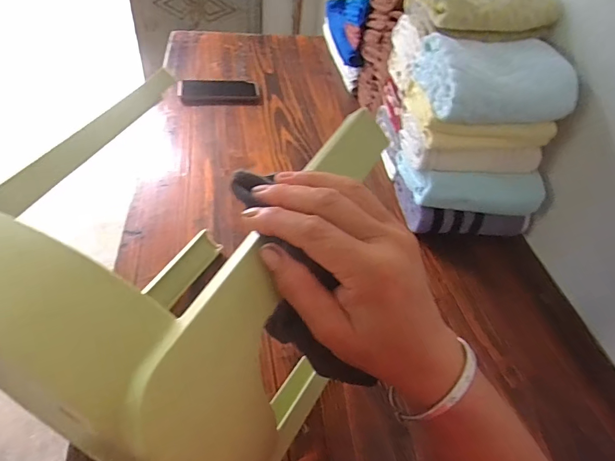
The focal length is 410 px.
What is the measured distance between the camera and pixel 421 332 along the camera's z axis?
217 millimetres

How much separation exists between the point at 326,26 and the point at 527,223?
2.646 feet

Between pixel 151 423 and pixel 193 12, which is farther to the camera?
pixel 193 12

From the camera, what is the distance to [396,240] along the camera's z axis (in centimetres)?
21.8

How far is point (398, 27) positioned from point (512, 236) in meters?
0.382

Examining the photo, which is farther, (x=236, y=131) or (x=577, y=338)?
(x=236, y=131)

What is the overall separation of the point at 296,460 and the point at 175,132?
60.2 centimetres

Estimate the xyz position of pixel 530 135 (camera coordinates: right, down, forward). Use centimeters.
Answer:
(29.3, -12.4, 53.6)

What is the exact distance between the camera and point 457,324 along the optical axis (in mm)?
515

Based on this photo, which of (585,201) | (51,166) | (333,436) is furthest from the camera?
(585,201)

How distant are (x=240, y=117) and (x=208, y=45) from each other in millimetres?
359

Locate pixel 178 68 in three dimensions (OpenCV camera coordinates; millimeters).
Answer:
(-306, -385, 967)

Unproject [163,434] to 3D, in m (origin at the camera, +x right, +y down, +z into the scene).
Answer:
(-0.063, 0.089, 0.179)

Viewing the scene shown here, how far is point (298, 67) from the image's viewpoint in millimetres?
1024

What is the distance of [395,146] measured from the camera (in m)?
0.672

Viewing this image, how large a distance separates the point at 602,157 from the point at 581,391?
25.8cm

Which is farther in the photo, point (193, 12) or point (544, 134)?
point (193, 12)

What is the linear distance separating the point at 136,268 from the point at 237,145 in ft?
1.062

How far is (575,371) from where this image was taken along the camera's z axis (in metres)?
0.477

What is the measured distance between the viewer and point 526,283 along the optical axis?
573mm

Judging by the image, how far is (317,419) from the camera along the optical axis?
16.31 inches

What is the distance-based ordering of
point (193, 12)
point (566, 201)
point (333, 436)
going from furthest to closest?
point (193, 12) > point (566, 201) > point (333, 436)

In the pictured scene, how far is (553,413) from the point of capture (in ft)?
1.465
